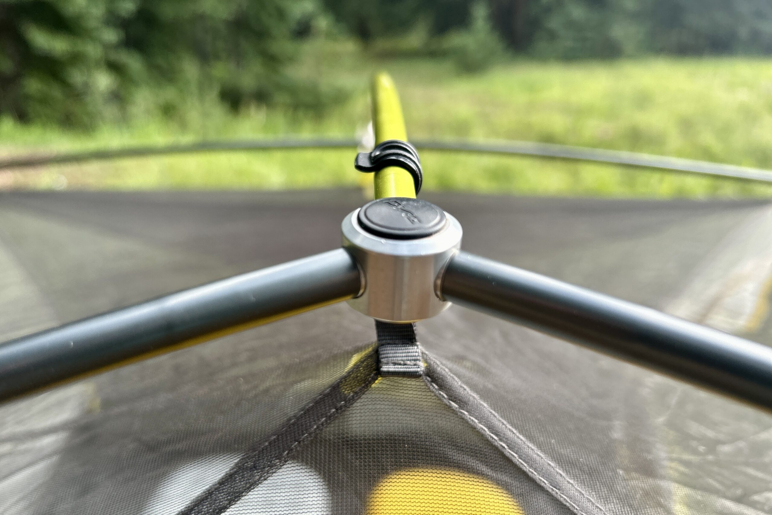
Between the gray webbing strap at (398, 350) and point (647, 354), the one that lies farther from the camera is the gray webbing strap at (398, 350).
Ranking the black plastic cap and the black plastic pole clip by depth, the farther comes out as the black plastic pole clip.
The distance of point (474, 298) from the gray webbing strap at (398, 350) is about 2.0 cm.
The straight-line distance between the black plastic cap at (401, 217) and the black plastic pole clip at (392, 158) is 3.4 cm.
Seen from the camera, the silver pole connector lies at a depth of 12.8 cm.
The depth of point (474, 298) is 13.1 cm.
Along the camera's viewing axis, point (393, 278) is 13.0 cm out.
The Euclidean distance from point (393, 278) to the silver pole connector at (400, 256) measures 0.5 cm.
